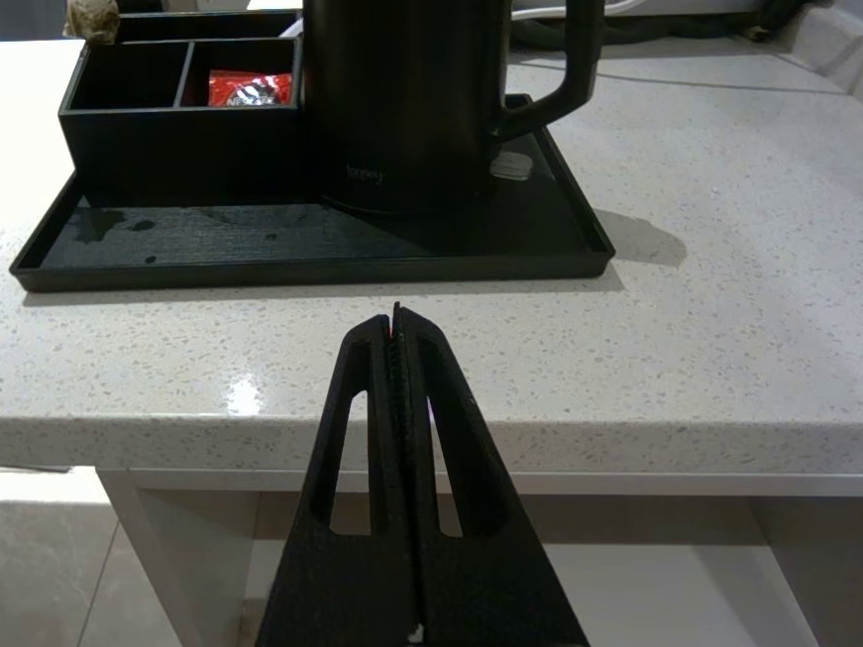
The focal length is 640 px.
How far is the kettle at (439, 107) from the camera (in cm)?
38.0
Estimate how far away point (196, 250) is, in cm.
38.5
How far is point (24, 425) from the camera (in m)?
0.29
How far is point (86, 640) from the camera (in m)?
1.06
